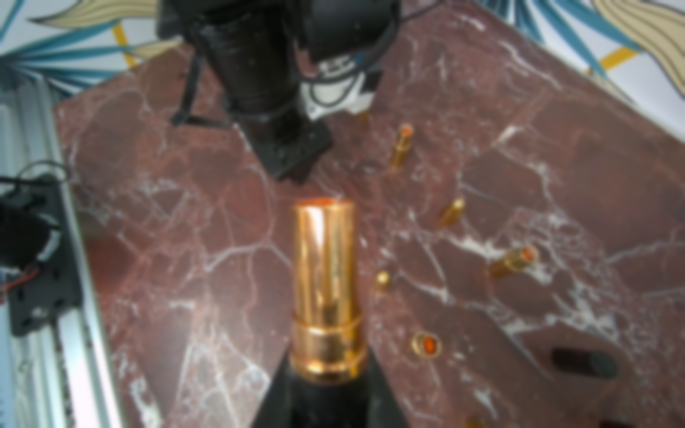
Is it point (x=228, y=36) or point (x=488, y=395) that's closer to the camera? point (x=228, y=36)
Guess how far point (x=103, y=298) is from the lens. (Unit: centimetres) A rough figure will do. 30
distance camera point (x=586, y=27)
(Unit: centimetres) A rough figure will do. 41
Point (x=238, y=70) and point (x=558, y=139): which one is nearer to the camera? point (x=238, y=70)
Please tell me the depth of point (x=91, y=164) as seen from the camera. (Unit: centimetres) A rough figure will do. 37
